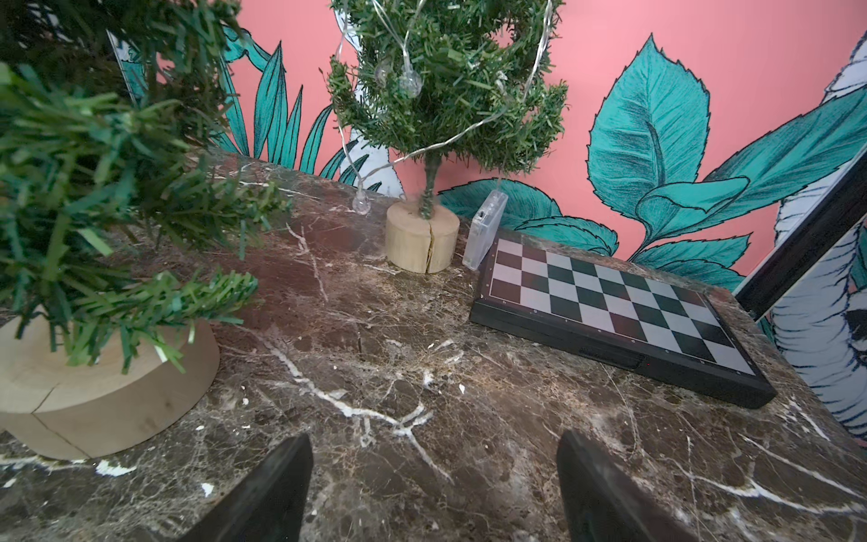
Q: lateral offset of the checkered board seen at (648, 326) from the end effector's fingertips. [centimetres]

Right: 22.8 centimeters

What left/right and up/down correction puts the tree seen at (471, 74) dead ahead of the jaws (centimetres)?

Right: 2.7 centimeters, then up: 11.2 centimeters

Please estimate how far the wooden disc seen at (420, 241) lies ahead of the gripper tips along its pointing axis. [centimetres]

27.6 centimeters

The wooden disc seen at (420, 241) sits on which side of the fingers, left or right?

Left

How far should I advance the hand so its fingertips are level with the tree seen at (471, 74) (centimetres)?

18.5 centimeters

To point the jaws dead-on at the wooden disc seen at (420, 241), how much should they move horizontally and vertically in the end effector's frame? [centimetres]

Left: 1.4 centimeters, then down: 3.6 centimeters

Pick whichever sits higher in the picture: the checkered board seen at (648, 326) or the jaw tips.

The checkered board seen at (648, 326)

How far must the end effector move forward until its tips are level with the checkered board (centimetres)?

20.4 centimeters

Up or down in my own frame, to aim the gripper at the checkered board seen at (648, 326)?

Down

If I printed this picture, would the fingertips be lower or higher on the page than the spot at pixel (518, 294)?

Lower

